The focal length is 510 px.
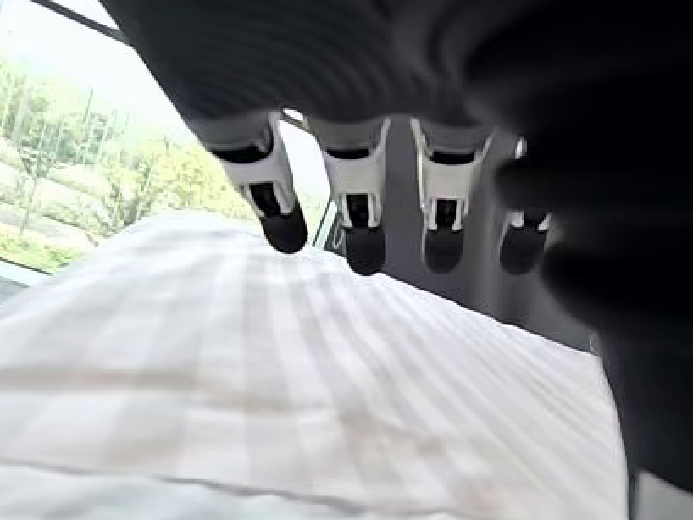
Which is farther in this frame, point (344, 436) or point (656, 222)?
point (344, 436)

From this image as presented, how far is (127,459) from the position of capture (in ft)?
0.53

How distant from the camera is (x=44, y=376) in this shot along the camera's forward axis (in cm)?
20.2

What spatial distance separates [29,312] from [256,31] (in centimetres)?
22.6

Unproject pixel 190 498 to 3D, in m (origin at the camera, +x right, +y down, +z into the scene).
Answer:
(-0.045, 0.070, 0.148)

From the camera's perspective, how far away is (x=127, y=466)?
15.8 cm

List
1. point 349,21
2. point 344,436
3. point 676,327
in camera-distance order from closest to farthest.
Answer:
1. point 676,327
2. point 349,21
3. point 344,436

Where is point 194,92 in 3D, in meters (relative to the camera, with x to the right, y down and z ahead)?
(-0.025, -0.027, 0.094)

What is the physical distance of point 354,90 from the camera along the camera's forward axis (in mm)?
84

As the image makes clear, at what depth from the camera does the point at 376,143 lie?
0.15 metres

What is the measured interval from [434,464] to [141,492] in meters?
0.12

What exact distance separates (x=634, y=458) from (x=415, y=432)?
196mm

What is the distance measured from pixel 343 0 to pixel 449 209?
0.335 feet

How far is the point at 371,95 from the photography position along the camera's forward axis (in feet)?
0.28

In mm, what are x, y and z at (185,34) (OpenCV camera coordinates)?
(-23, -32, 83)

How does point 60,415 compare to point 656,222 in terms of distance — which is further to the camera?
point 60,415

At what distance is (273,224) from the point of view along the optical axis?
0.557ft

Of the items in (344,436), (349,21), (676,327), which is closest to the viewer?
(676,327)

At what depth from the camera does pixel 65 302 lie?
27.3 cm

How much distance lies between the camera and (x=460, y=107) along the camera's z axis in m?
0.09

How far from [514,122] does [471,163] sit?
3.35 inches

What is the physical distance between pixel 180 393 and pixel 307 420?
5.2 cm
